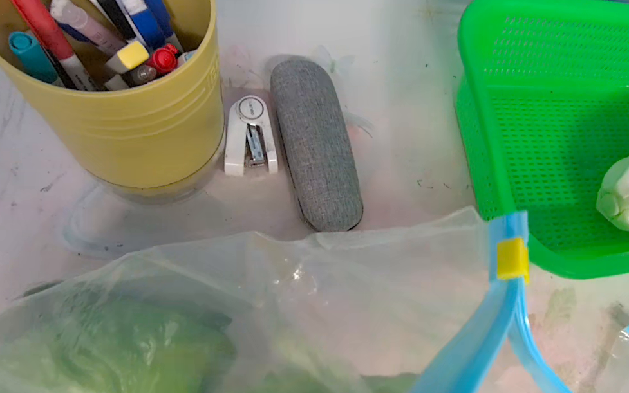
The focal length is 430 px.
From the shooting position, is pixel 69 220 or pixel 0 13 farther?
pixel 69 220

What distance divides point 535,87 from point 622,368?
304 millimetres

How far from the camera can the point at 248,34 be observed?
45.8cm

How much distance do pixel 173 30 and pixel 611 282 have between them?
458mm

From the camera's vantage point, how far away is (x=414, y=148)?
435 millimetres

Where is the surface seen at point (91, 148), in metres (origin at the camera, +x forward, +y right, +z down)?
(0.295, -0.130, -0.026)

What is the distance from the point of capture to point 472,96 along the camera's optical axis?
0.364m

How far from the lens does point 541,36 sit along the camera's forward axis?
16.81 inches

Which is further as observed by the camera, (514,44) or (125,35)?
(514,44)

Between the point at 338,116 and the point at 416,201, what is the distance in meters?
0.107

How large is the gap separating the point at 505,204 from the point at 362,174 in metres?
0.141

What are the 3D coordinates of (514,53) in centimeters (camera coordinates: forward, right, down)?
(44.0, 21.6, -14.4)

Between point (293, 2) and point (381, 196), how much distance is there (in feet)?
0.727

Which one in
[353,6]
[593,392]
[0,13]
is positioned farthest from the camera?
[353,6]

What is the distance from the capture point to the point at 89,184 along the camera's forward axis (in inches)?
15.19

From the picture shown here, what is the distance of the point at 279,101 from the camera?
1.332 ft

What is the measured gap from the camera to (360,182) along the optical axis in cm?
41.4

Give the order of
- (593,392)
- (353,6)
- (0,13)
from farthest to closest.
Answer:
(353,6) > (593,392) > (0,13)

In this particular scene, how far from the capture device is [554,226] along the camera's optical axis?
0.417 metres

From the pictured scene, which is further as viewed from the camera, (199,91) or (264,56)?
(264,56)

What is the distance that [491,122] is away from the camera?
346 millimetres

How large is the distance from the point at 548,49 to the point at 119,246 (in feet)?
1.482

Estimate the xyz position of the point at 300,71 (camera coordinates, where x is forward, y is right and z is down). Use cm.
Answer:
(41.4, -0.9, -10.7)
